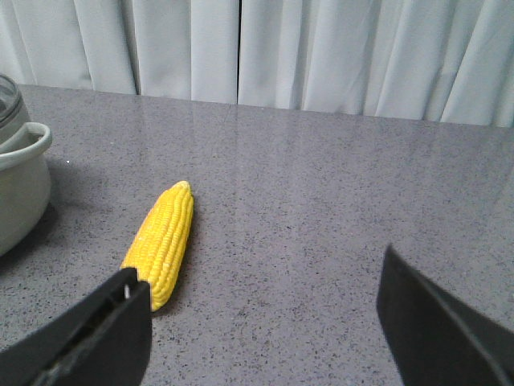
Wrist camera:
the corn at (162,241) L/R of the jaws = left
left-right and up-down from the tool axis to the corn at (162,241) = left: 0.09 metres; down: 0.11 metres
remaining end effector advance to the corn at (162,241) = 0.23 metres
